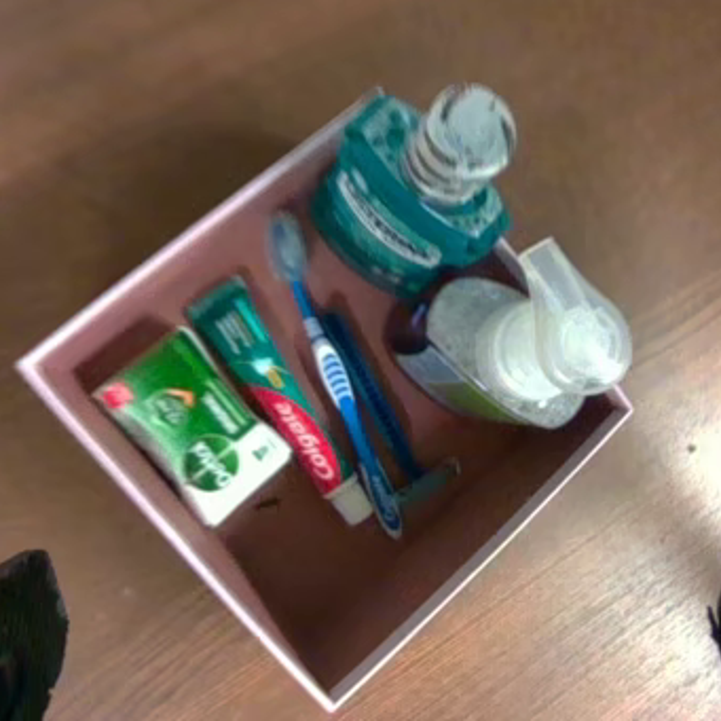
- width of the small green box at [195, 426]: 5 cm
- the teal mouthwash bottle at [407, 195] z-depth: 26 cm
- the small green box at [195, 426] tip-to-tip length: 9 cm
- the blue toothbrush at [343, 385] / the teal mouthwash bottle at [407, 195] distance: 15 cm
